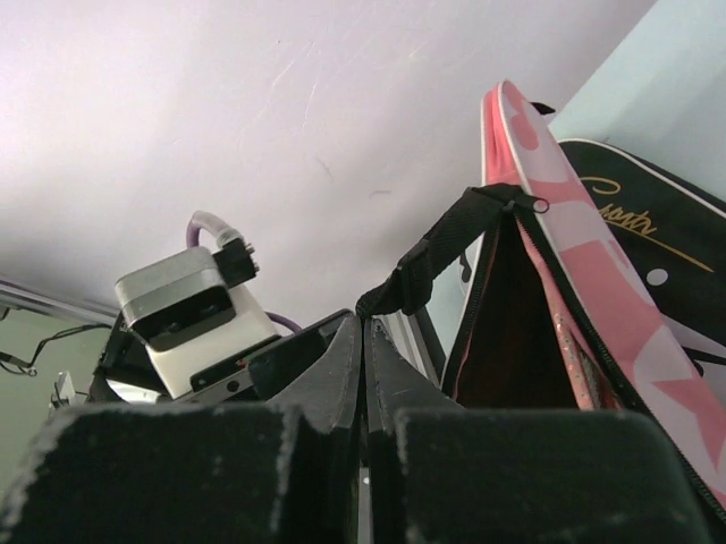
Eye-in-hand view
### From the camera, how far is point x=339, y=98? Reply in plain English.
Somewhere near 58.9 centimeters.

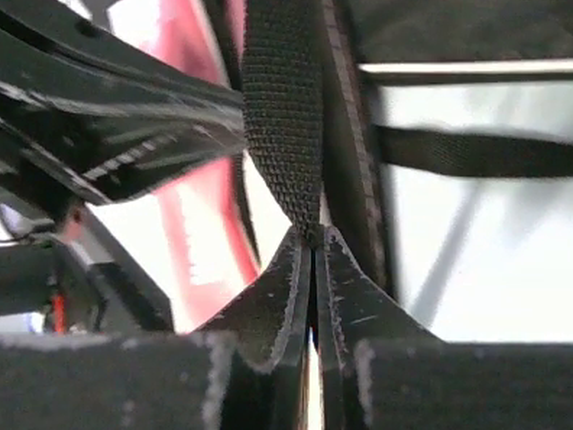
### From the camera, how far is point x=334, y=322? Reply in plain English.
Somewhere near 8.6 centimeters.

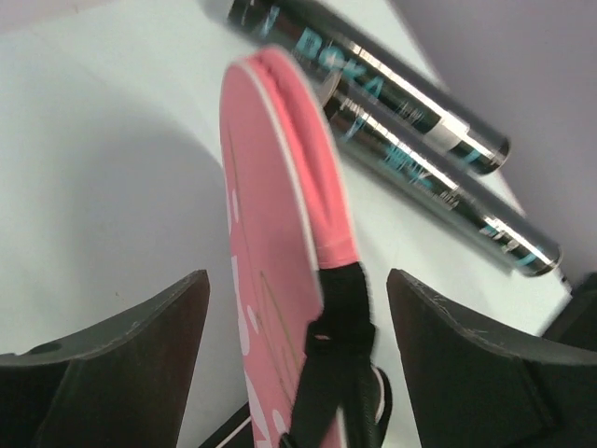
### From the camera, how far is point x=584, y=242? Reply in plain English.
Somewhere near 60.7 centimeters.

